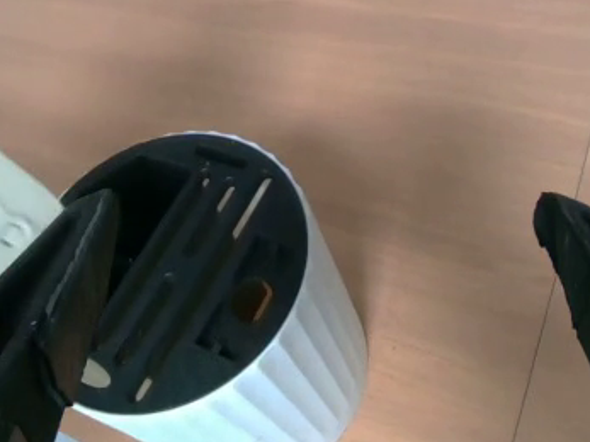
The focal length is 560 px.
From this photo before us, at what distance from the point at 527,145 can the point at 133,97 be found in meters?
0.415

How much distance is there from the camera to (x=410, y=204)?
0.475 metres

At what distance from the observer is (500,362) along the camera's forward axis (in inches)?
15.54

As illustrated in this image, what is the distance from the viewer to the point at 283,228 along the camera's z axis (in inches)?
9.97

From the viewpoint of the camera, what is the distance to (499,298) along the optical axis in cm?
41.8

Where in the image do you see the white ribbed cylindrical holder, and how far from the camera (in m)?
(293, 374), 0.260 m

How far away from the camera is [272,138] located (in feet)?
1.785

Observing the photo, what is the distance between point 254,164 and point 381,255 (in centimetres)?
21.0

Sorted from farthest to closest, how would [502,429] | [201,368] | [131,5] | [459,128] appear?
1. [131,5]
2. [459,128]
3. [502,429]
4. [201,368]

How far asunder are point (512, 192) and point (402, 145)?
106 mm

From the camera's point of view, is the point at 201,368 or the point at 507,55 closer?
the point at 201,368

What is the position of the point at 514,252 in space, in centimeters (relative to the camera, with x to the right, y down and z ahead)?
(17.1, 2.5, 43.5)

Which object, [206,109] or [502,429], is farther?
[206,109]

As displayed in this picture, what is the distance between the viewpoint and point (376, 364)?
1.352 feet

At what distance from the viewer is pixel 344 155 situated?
1.694 feet

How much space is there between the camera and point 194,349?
23.3cm

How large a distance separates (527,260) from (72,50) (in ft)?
1.925

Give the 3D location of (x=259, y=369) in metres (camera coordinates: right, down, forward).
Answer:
(-0.015, 0.062, 0.231)
